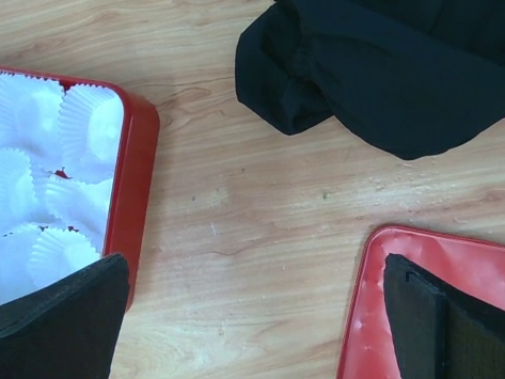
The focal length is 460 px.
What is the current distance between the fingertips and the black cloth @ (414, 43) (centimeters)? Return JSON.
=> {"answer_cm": 18.8}
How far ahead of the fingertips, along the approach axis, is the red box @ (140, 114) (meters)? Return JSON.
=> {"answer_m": 0.180}
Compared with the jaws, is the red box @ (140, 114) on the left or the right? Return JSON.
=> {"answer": "left"}
